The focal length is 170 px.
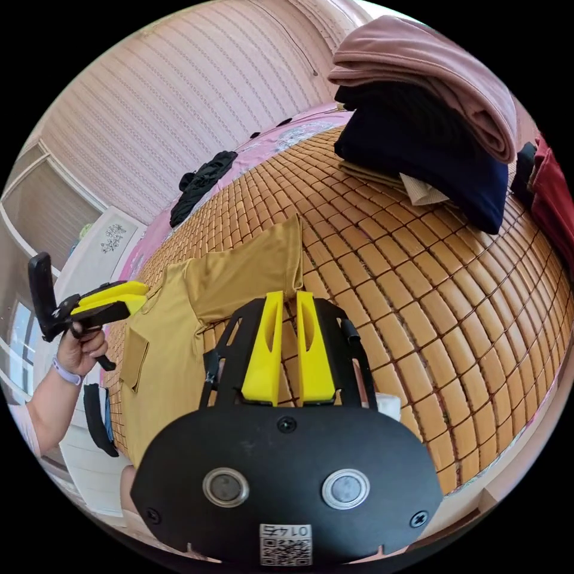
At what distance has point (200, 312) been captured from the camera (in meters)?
0.27

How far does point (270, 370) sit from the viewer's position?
6.7 centimetres

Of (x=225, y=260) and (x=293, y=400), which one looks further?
(x=225, y=260)

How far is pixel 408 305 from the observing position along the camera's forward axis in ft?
0.44

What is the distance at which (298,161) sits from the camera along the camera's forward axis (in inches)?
14.94

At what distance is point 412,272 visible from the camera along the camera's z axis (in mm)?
143

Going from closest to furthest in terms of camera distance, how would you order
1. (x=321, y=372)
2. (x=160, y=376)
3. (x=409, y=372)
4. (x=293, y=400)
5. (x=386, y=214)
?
(x=321, y=372) < (x=409, y=372) < (x=293, y=400) < (x=386, y=214) < (x=160, y=376)

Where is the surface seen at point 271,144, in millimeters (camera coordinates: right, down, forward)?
(-75, -711, 619)

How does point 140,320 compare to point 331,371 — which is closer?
point 331,371

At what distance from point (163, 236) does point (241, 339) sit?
966mm

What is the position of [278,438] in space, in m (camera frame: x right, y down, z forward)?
(-0.003, 0.044, 0.040)

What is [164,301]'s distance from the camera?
369mm

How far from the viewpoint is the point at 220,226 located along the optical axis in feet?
1.27

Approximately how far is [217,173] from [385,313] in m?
0.98

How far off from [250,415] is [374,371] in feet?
0.40

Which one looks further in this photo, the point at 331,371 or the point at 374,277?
the point at 374,277

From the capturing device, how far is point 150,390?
0.25m

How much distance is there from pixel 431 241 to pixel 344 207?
134 mm

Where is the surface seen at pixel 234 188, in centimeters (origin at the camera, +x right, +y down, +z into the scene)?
(-18.2, -36.1, 49.6)

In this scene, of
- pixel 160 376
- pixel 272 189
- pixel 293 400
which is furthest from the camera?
pixel 272 189

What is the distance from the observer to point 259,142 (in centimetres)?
77.2

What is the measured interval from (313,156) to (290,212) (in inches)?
9.69

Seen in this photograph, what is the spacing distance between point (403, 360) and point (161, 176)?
2.03 metres
